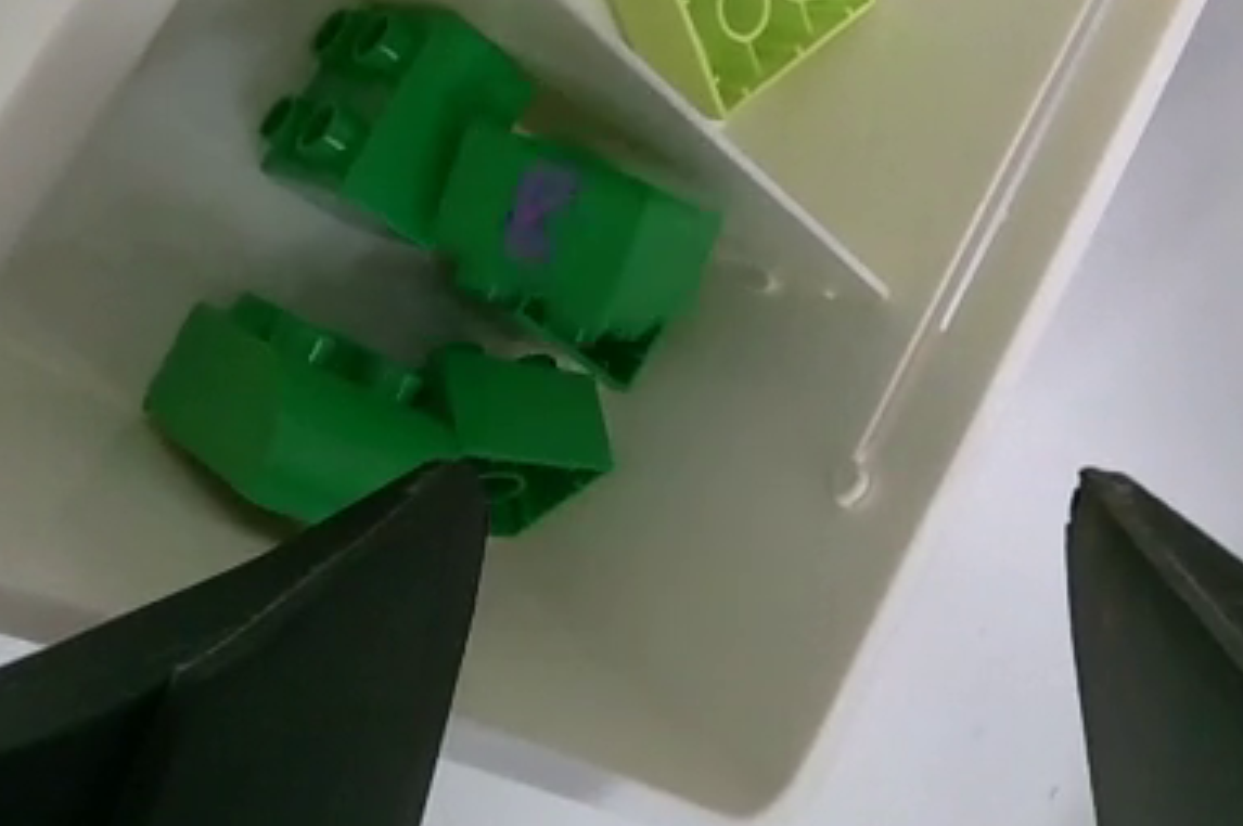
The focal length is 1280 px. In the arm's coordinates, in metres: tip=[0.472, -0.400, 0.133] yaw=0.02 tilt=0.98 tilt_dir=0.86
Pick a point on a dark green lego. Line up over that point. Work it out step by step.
Dark green lego: pixel (408, 73)
Spot straight below the gripper: (423, 380)
Offset right in the image ≈ -0.004 m
Offset up in the image ≈ 0.048 m
Image right, in the arm's axes = (cos(yaw), sin(yaw)) = (cos(0.02), sin(0.02)) = (1.000, 0.020)
Image up, in the arm's axes = (-sin(yaw), cos(yaw)) = (-0.020, 1.000)
Move = offset right × image right + offset up × image up = -0.004 × (1.000, 0.020) + 0.048 × (-0.020, 1.000) = (-0.005, 0.048) m
Goal = tip + move = (0.472, -0.400) + (-0.005, 0.048) = (0.467, -0.352) m
Length of the move = √((-0.005)² + 0.048²) = 0.048 m
Lined up before the move (within 0.02 m)? 0.048 ≥ 0.02, so no
